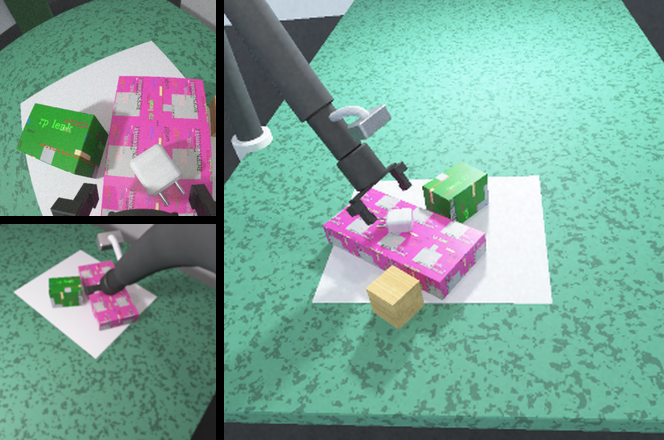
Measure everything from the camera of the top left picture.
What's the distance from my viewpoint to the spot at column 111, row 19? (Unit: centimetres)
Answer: The estimated depth of the spot at column 111, row 19 from the camera is 38.7 centimetres.
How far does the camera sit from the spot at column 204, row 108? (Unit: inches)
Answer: Seen from the camera, the spot at column 204, row 108 lies at a depth of 6.6 inches.
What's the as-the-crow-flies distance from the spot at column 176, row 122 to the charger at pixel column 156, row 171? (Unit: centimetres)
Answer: A string stretched from the spot at column 176, row 122 to the charger at pixel column 156, row 171 would measure 7.0 centimetres.
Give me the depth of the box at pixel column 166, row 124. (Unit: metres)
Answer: The z-distance from the camera to the box at pixel column 166, row 124 is 0.172 metres.
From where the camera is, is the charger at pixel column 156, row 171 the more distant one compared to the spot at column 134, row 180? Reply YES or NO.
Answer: NO
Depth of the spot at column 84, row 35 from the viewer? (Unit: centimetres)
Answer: In camera coordinates, the spot at column 84, row 35 has a depth of 37.2 centimetres.
